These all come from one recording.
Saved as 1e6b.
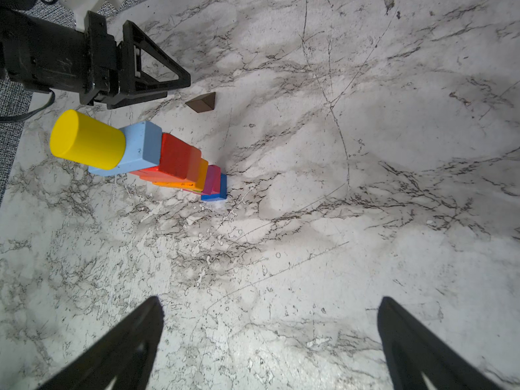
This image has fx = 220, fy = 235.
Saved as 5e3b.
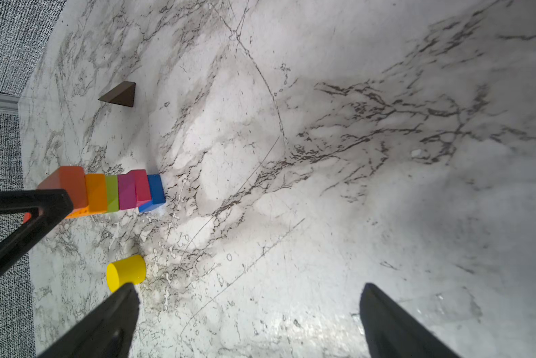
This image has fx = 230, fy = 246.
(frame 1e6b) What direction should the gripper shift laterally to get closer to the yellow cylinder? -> left
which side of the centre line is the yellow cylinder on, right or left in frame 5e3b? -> left
